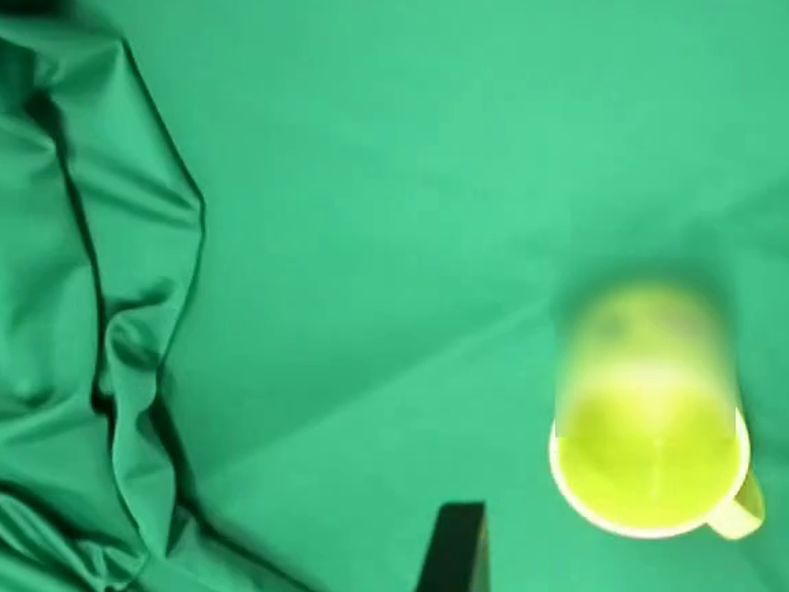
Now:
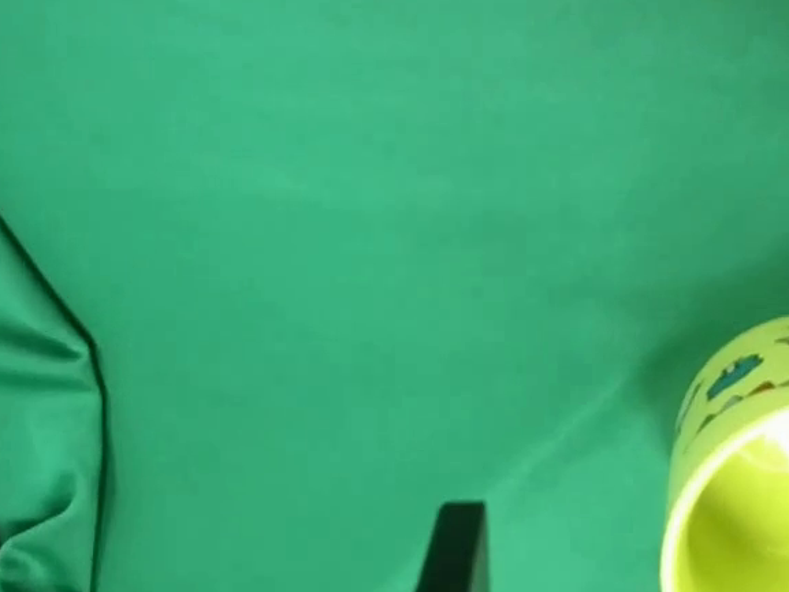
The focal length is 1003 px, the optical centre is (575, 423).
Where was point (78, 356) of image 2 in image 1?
[192, 208]
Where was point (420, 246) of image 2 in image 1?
[437, 192]
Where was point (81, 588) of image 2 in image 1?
[160, 351]
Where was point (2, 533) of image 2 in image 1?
[109, 306]
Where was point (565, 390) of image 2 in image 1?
[508, 299]
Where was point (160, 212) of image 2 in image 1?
[268, 128]
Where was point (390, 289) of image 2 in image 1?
[411, 213]
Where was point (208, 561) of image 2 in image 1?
[251, 352]
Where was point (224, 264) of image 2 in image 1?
[305, 171]
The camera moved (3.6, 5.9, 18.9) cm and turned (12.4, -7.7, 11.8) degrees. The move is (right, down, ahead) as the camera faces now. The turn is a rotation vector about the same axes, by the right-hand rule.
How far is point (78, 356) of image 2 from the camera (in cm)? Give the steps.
In image 1: (192, 208)
Lens distortion: small
Without the rotation = (192, 208) rotated by (-12.4, 7.7, -11.8) degrees = (332, 496)
Parallax in x = 332 - 78 = 254 px
Pixels from centre = 332 - 575 = -243 px
Depth = (focal length * move right - pixels from centre * move ahead) / parallax = (1003 * 3.6 - (-243) * 18.9) / 254 = (3610.8 - (-4592.7)) / 254 = 8203.5 / 254 = 32.3 cm
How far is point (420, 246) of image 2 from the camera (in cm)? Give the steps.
In image 1: (437, 192)
Lens distortion: small
Without the rotation = (437, 192) rotated by (-12.4, 7.7, -11.8) degrees = (553, 431)
Parallax in y = 431 - 246 = 185 px
Pixels from centre = 431 - 423 = 8 px
Depth = (focal length * move down - pixels from centre * move ahead) / parallax = (1003 * 5.9 - 8 * 18.9) / 185 = (5917.7 - 151.2) / 185 = 5766.5 / 185 = 31.2 cm
